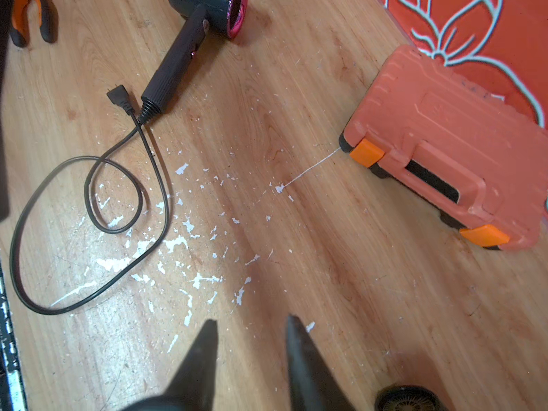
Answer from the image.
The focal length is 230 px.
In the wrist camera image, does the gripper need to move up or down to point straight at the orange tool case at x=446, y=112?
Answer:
Nudge it up.
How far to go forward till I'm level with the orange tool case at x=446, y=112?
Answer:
11.4 inches along the approach axis.
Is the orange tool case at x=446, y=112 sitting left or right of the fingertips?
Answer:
Hmm, right.
